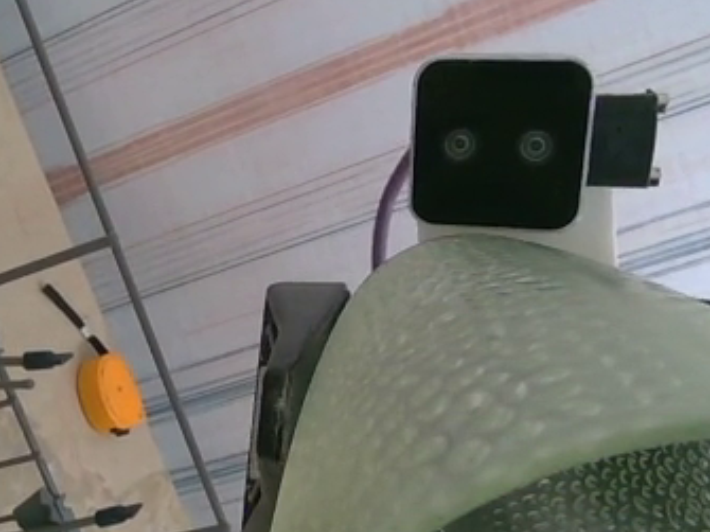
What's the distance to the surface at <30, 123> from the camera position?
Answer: 70.3 cm.
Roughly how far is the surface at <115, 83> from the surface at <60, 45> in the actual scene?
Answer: 5.8 cm.
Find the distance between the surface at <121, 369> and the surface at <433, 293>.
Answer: 52.8 cm.
